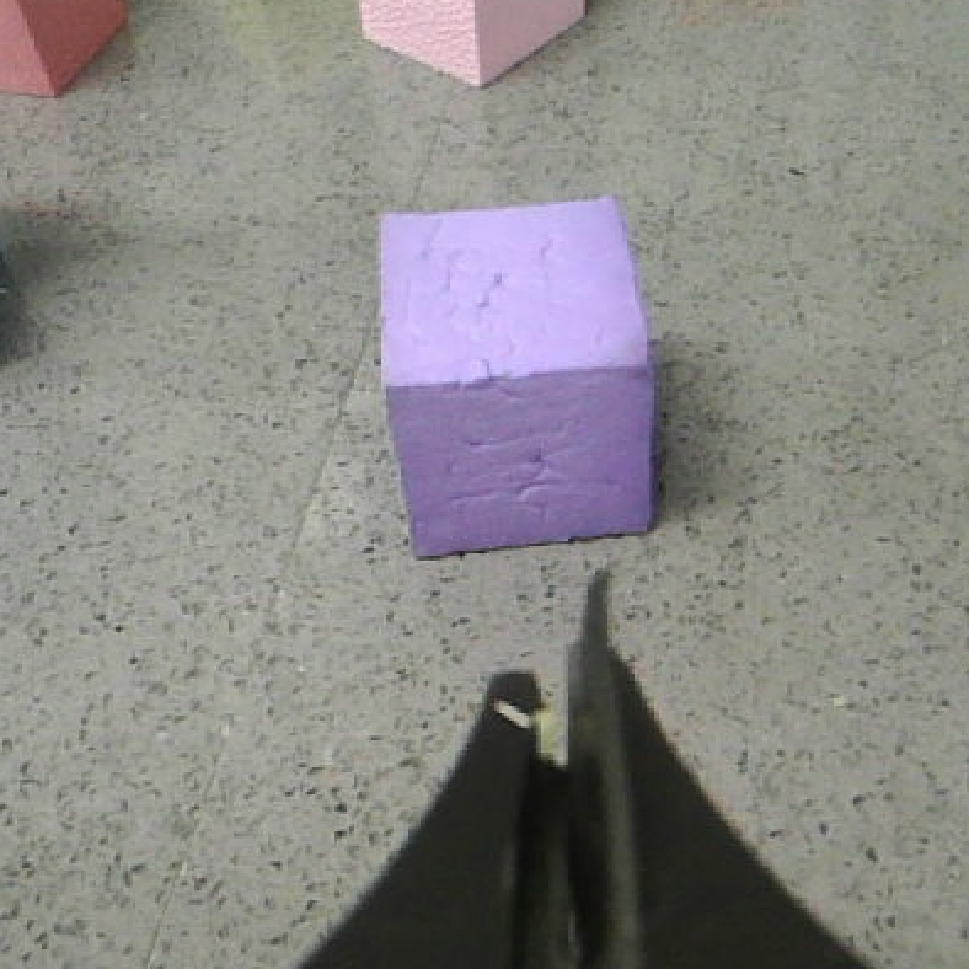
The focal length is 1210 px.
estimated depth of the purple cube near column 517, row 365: 26 centimetres.
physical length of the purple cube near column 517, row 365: 8 centimetres.
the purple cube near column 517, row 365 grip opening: 6 centimetres.
